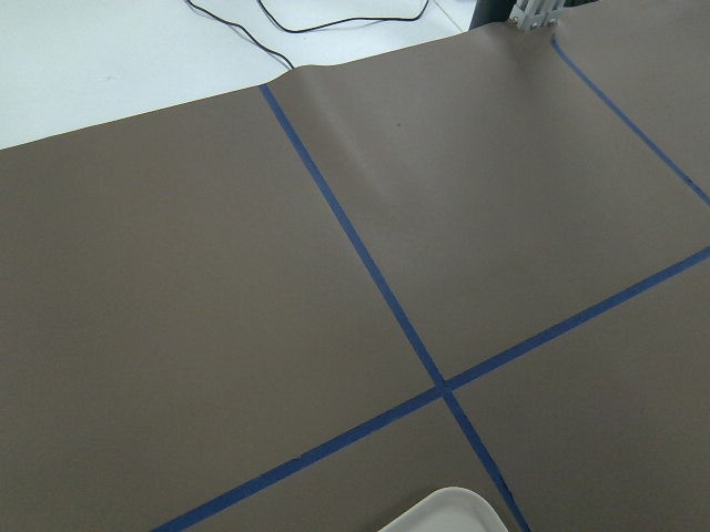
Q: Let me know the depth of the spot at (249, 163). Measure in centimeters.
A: 53.5 centimeters
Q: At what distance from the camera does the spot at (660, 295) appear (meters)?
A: 0.512 meters
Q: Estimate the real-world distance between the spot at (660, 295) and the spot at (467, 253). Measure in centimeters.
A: 19.7 centimeters
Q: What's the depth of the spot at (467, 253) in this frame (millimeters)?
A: 511 millimeters
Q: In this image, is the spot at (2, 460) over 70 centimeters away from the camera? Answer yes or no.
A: No
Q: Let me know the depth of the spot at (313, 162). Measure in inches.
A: 21.5 inches
